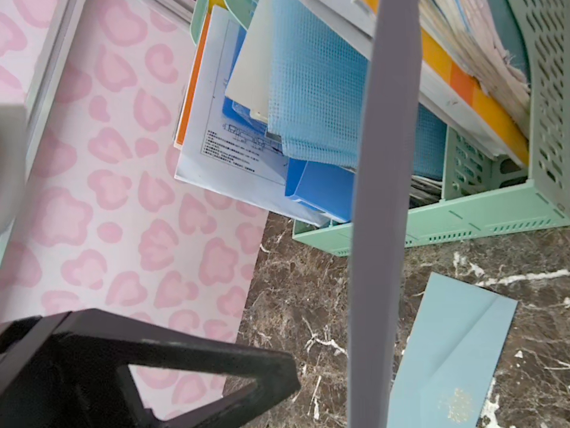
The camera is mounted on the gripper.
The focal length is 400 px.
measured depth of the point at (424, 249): 47 cm
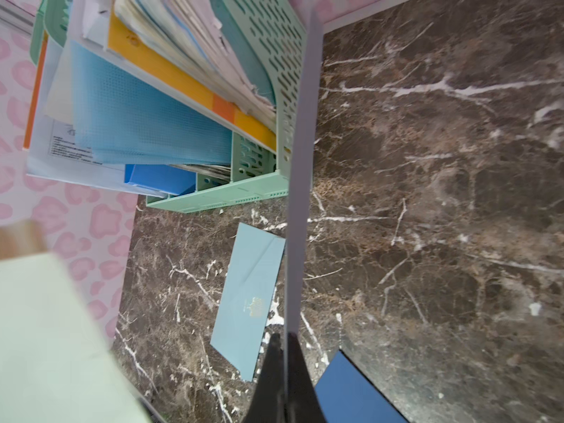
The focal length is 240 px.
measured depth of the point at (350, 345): 30 cm
